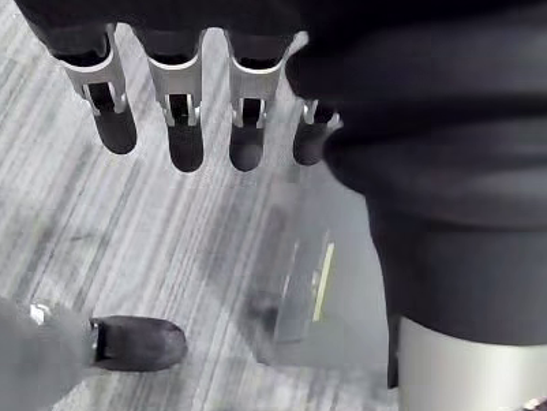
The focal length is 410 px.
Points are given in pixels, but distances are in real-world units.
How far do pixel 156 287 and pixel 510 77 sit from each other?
1.802 feet

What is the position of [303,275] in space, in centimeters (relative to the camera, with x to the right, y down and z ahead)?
(4.4, 10.2, 59.9)

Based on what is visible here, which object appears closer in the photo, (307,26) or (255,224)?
(307,26)

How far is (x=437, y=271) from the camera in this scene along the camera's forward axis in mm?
68

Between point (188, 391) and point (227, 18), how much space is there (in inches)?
20.82

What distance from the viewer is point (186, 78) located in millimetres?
151

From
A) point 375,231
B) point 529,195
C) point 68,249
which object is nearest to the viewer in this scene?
point 529,195

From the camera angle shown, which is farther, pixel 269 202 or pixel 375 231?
pixel 269 202

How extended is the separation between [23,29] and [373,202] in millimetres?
710

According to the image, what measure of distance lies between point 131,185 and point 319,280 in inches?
11.79

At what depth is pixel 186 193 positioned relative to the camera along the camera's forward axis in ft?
1.965

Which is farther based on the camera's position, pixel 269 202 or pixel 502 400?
pixel 269 202

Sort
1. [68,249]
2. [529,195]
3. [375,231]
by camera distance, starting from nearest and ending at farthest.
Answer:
[529,195] < [375,231] < [68,249]

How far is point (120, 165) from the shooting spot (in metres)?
0.587

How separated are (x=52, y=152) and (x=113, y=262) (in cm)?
17.6

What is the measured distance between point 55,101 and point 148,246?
247 mm

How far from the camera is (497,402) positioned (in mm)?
75

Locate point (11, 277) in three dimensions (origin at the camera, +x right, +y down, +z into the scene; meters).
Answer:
(-0.327, 0.091, 0.509)

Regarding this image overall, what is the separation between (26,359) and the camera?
0.227 m

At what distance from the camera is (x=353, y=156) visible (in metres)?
0.067

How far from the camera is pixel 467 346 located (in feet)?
0.237

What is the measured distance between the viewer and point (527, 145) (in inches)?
2.10

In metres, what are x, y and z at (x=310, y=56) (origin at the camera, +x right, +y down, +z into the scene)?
(0.006, -0.023, 0.066)
